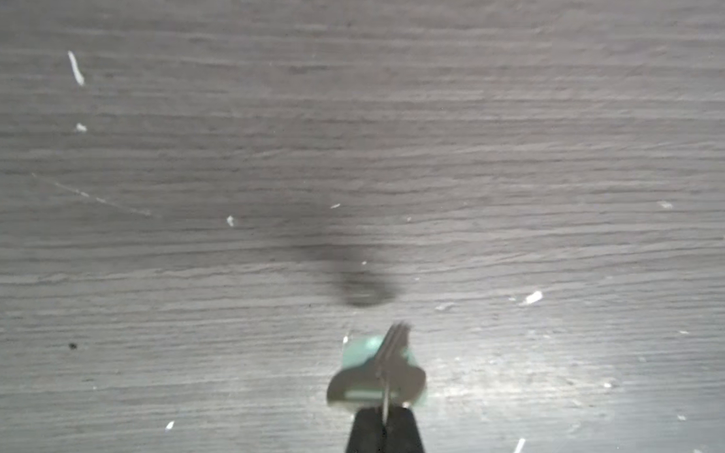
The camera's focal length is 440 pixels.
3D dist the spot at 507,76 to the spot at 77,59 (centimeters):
14.6
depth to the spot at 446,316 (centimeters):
16.7
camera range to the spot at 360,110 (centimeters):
15.2
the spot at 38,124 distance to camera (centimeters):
14.6
